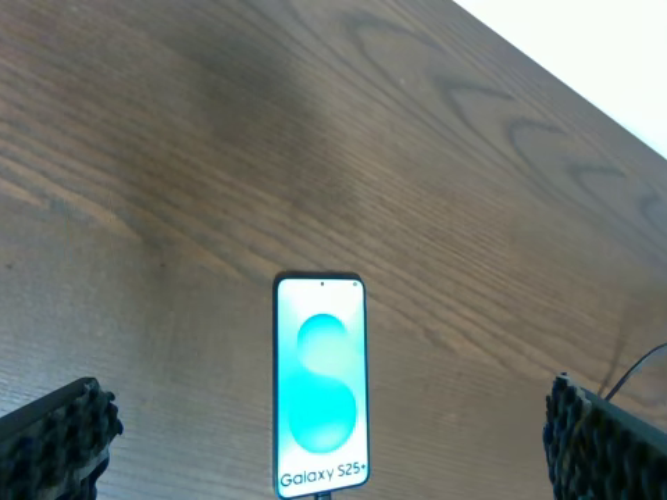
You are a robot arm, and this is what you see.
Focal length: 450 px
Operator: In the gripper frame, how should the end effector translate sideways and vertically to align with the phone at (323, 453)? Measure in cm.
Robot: Left: 0.8cm / down: 20.6cm.
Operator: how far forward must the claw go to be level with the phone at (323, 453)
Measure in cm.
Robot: 16.0cm.
